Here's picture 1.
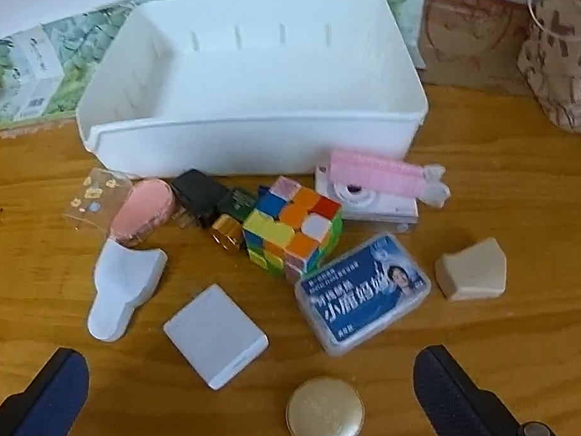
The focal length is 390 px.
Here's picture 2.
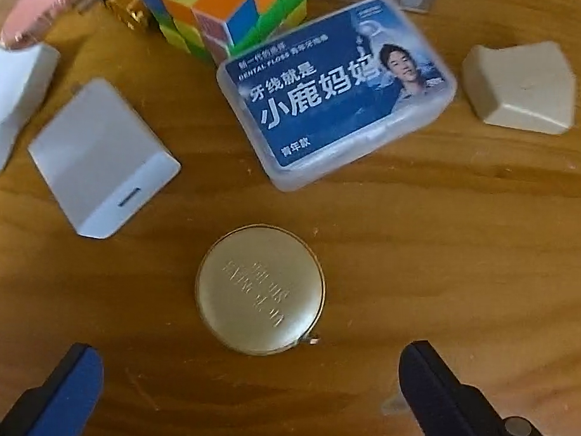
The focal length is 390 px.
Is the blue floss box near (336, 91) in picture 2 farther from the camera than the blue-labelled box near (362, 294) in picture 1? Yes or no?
No.

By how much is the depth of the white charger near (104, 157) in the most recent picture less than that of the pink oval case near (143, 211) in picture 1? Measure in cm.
19.0 cm.

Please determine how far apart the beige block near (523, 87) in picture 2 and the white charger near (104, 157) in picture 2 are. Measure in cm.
~19.7 cm.

